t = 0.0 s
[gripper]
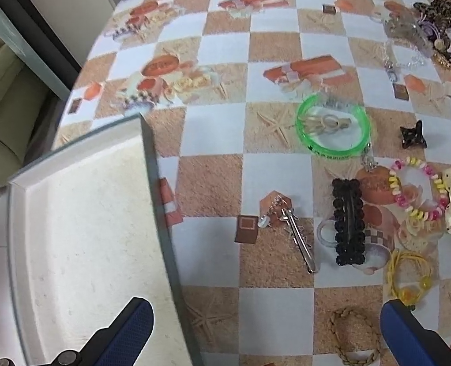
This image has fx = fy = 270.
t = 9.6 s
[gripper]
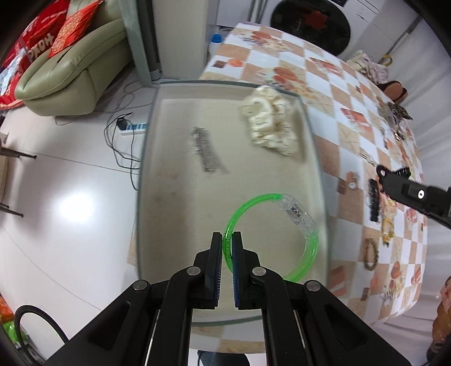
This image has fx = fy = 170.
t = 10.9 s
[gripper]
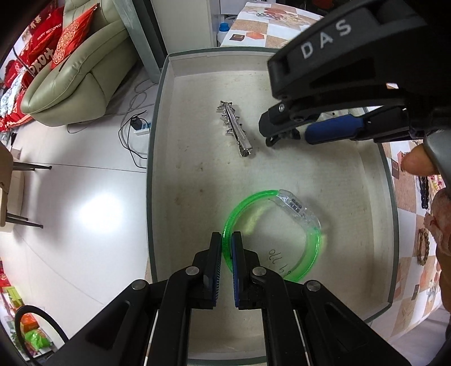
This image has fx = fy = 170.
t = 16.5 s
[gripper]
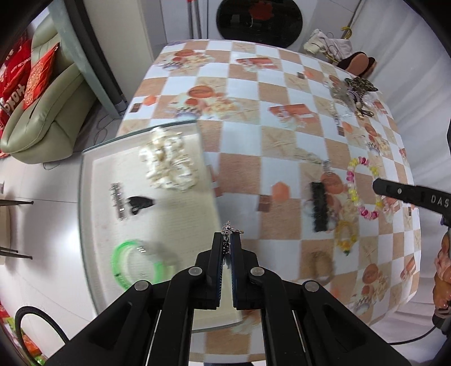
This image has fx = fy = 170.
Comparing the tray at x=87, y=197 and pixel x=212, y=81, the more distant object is pixel x=212, y=81.
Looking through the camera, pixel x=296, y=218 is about 25.0 cm away.
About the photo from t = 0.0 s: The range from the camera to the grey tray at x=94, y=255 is 25.6 cm.
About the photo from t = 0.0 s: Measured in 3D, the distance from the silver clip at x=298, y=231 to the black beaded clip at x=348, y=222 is 4.6 cm.
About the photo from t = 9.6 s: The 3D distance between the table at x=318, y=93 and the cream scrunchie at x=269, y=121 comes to 21.2 cm.
